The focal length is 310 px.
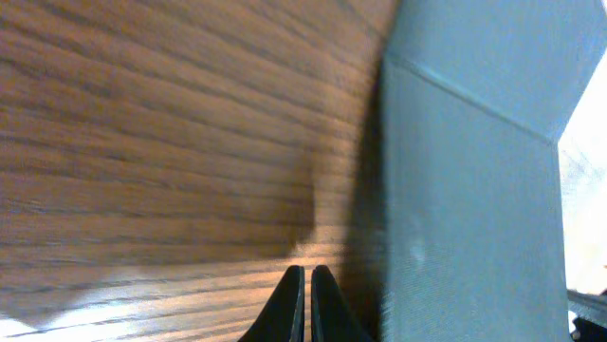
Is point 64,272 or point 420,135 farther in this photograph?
point 420,135

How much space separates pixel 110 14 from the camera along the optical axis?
0.056 metres

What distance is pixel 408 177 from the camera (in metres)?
0.114

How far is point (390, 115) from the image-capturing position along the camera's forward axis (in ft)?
0.349

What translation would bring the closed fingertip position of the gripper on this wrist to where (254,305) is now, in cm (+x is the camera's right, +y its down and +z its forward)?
(-1.7, 1.3, 1.3)

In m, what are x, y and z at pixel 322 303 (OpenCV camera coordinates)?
(0.004, 0.029, 0.068)

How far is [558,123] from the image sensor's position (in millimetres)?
202

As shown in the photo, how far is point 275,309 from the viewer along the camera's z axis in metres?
0.066

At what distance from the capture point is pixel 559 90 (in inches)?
7.31

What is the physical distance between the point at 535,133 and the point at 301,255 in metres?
0.164

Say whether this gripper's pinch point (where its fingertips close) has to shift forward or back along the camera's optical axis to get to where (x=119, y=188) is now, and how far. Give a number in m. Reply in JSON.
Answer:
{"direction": "back", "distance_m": 0.027}

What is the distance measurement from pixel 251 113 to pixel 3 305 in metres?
0.067

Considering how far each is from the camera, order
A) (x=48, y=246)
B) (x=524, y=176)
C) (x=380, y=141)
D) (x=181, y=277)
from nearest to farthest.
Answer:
(x=48, y=246) < (x=181, y=277) < (x=380, y=141) < (x=524, y=176)

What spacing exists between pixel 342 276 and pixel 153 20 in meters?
0.114

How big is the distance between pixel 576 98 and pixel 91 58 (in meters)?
0.268

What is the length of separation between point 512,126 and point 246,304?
0.158m

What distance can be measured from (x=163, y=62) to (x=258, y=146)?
0.031 m

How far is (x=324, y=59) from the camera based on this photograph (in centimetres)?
8.6

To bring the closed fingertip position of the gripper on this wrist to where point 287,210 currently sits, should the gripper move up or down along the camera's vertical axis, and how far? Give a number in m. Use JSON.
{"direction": "up", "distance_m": 0.021}

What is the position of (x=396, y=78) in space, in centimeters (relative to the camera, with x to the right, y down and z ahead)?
(3.1, -3.2, 10.4)

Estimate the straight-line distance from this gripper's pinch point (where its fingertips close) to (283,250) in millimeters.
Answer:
14

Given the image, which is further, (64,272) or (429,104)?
(429,104)

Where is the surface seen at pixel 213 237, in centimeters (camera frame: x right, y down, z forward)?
(-2.6, 1.9, 8.7)

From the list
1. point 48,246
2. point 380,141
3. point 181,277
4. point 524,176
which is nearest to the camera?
point 48,246

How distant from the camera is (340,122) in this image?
0.324ft

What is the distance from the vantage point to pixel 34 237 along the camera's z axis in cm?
6.2

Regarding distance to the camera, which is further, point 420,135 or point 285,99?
point 420,135
